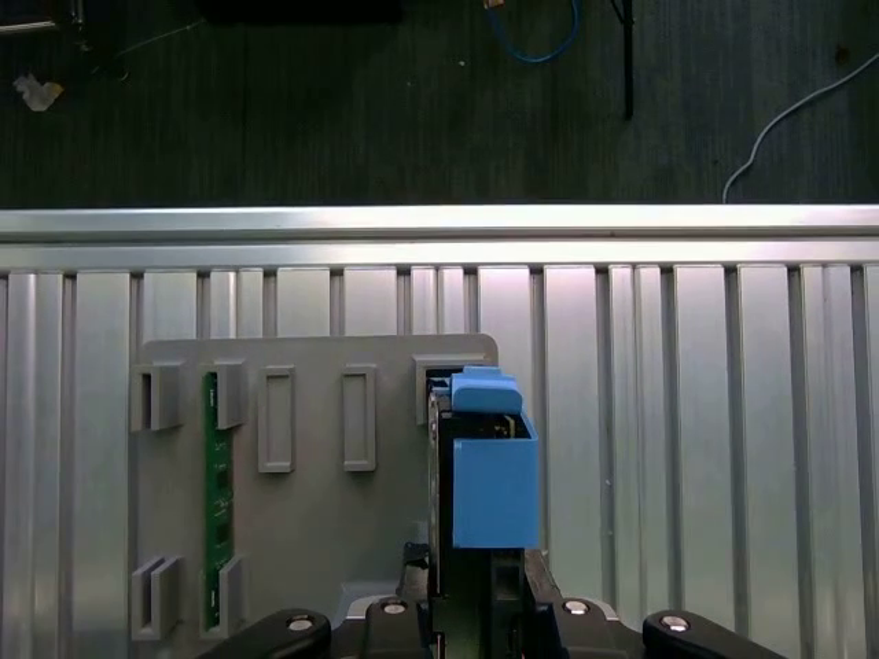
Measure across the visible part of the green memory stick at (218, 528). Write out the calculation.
Real size ≈ 13.2 cm
Edge pixels: (218, 378), (218, 623)
Apparent size = 623 - 378 = 245 px
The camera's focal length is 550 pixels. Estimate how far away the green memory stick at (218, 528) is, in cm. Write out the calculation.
Depth = focal length × real size / apparent size = 550 × 13.2 / 245 = 29.6 cm
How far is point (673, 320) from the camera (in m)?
0.330
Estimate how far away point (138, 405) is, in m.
0.286
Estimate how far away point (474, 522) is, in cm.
12.4
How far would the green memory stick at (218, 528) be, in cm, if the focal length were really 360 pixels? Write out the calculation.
Depth = focal length × real size / apparent size = 360 × 13.2 / 245 = 19.4 cm
